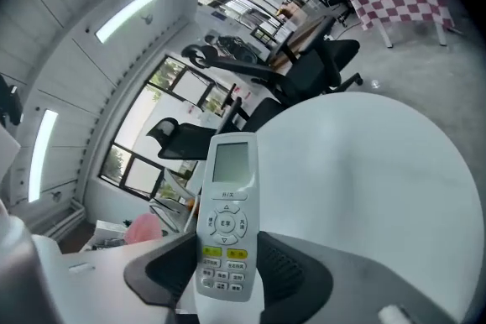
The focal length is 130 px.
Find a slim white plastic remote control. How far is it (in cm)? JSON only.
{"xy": [228, 217], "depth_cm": 9.0}
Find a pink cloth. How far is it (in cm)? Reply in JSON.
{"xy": [144, 227], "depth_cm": 12.5}
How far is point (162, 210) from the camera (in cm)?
91.9
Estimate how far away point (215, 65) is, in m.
0.511
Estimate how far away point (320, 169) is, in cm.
14.0
